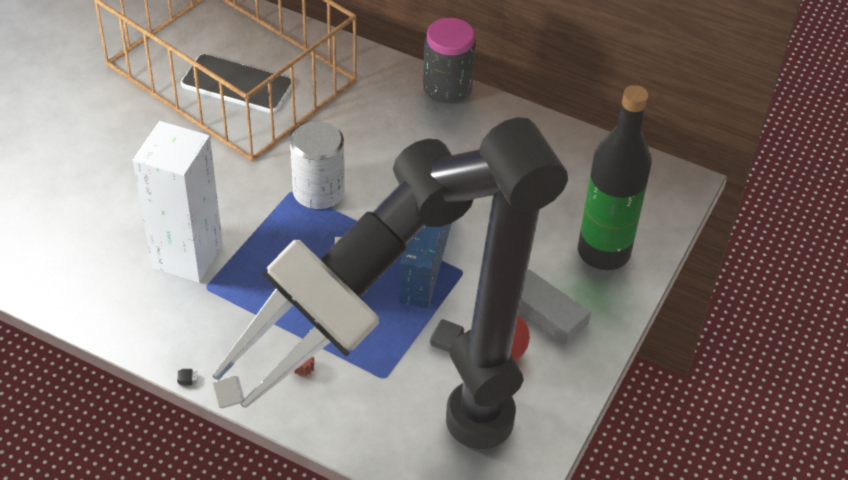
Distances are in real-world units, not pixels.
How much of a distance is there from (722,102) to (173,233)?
87.2 cm

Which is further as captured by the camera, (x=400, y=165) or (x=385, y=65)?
(x=385, y=65)

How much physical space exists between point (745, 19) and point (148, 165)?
0.884 metres

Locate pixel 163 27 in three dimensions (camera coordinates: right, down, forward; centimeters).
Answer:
(-41.4, -33.8, 225.2)

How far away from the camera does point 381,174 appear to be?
2.065m

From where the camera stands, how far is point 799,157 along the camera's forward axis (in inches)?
120.76

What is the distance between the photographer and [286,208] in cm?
201.5

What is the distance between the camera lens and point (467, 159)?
1.474 m

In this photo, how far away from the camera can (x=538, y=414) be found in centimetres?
180.4

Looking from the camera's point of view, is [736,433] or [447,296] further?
[736,433]

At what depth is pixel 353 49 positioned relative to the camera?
2140mm

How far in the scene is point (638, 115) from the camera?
1767mm

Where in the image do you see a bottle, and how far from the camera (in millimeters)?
(616, 188), 1836 millimeters

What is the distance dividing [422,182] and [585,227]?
47.6 cm

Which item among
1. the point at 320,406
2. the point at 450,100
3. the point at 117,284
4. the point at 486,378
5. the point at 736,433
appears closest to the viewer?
the point at 486,378

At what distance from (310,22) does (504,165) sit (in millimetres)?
939

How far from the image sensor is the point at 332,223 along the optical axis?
2000 millimetres

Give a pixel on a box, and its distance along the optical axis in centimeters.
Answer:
[179, 200], 180.1 centimeters

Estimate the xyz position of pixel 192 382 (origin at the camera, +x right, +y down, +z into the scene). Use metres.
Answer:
(-0.297, 0.183, 1.815)
